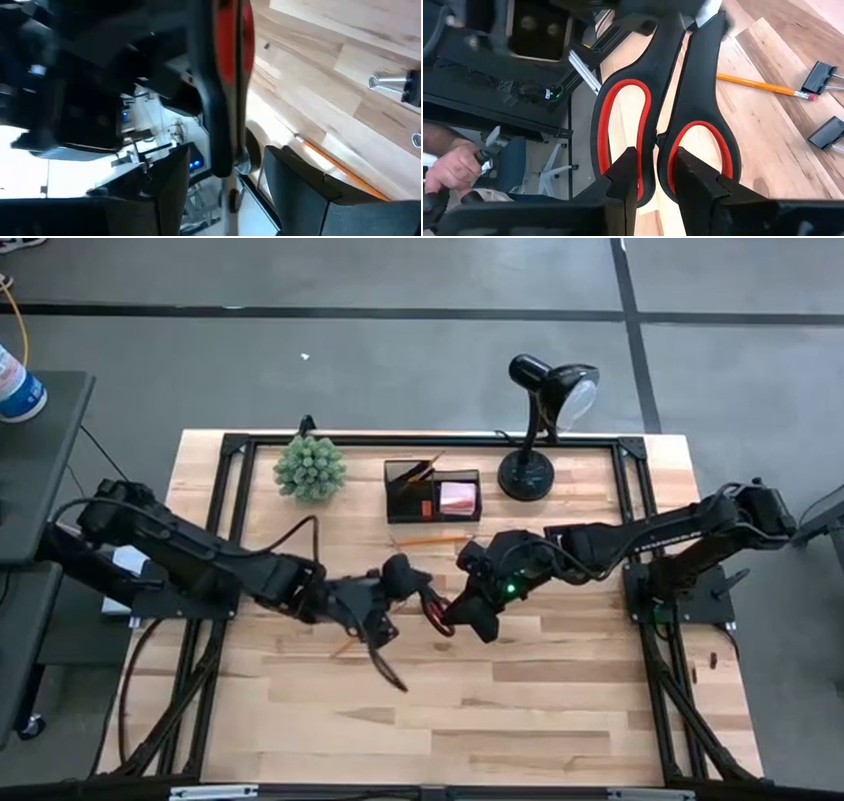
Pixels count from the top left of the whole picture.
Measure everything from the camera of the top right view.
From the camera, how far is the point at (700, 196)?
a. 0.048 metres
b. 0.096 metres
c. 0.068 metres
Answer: c
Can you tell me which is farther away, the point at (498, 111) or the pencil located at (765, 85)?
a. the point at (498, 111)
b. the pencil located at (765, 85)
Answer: a
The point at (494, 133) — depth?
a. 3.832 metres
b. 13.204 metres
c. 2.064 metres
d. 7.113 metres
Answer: c
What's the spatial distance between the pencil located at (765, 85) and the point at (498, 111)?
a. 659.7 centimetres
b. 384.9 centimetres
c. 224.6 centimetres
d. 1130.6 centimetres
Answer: c
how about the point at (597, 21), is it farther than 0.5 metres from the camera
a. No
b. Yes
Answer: b
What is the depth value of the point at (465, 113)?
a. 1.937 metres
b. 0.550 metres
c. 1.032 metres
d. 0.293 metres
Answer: a
